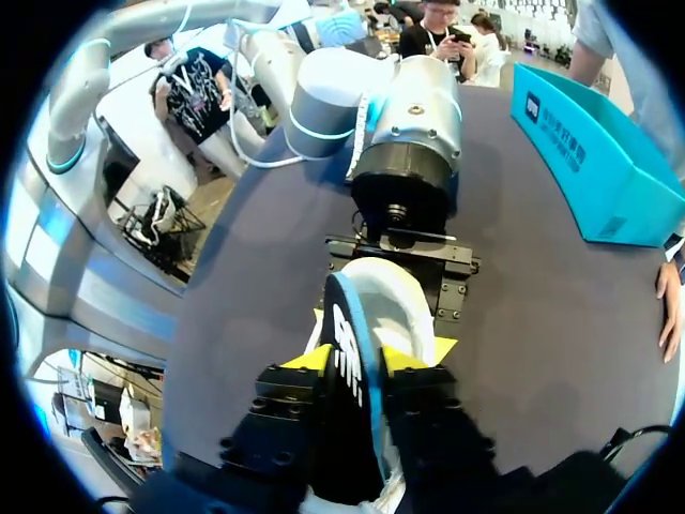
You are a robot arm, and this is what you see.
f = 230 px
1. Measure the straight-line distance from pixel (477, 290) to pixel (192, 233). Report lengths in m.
About 2.45 m apart.
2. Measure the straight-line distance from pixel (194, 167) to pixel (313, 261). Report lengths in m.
About 3.17 m apart.
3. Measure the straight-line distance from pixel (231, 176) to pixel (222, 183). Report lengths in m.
About 1.03 m apart.
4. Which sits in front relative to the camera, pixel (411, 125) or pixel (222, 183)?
Pixel (411, 125) sits closer.
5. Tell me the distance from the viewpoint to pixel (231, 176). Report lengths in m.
Roughly 1.38 m from the viewpoint.
